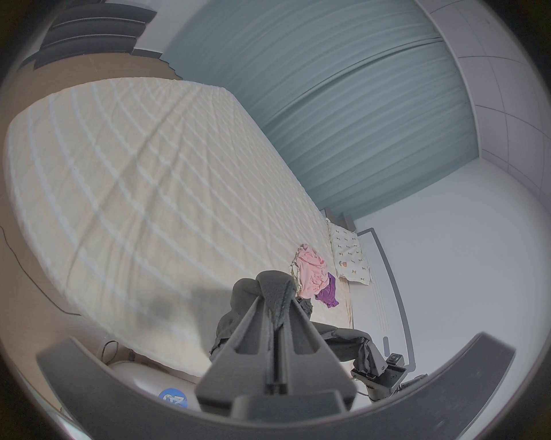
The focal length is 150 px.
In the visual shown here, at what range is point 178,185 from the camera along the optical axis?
1.211 feet

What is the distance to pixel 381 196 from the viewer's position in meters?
1.652

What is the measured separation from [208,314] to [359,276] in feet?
4.224

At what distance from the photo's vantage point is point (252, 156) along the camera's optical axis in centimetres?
83.0

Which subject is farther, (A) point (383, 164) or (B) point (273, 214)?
(A) point (383, 164)

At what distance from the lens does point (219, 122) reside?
26.59 inches

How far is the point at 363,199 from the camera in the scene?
173.5 centimetres

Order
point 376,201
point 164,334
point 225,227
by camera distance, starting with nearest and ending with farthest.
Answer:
point 164,334 < point 225,227 < point 376,201

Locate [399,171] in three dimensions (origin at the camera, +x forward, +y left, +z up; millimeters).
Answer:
(1400, -1492, 576)

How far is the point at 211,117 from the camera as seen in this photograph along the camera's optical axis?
63.5 cm

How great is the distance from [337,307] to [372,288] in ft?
1.526

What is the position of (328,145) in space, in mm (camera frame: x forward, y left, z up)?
(1429, -573, 787)

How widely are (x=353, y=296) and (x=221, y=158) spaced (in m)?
1.473

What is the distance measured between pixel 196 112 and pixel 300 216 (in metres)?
0.867

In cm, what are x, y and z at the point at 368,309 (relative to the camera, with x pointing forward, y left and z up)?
(100.1, -78.4, -75.5)

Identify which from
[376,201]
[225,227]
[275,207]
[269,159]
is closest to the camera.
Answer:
[225,227]

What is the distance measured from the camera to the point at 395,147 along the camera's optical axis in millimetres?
1262

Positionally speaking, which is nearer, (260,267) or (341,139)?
(260,267)

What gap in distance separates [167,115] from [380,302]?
1761 millimetres

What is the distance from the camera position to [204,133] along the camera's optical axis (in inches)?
21.28

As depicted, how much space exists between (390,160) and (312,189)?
993 mm

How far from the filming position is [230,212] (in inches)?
19.78

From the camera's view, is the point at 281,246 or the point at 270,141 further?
the point at 270,141
